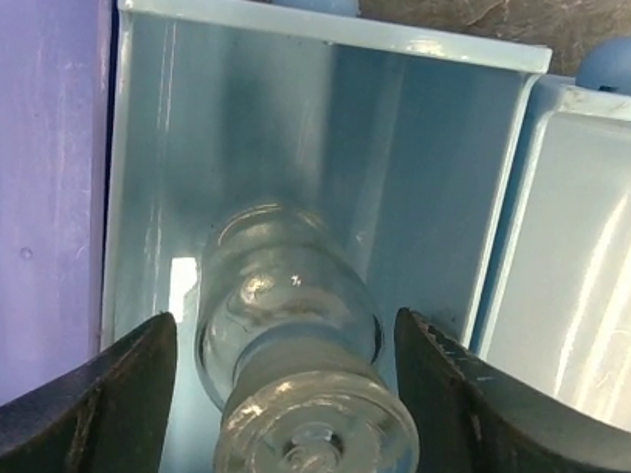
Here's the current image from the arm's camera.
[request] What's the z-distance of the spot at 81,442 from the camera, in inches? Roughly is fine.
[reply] About 3 in
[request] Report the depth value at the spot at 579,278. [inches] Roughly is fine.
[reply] About 6 in
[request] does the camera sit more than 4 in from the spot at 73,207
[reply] Yes
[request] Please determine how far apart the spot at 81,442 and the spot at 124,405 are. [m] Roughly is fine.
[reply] About 0.02 m
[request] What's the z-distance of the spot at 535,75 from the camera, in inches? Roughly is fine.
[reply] About 4 in
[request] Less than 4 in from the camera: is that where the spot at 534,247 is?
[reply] No
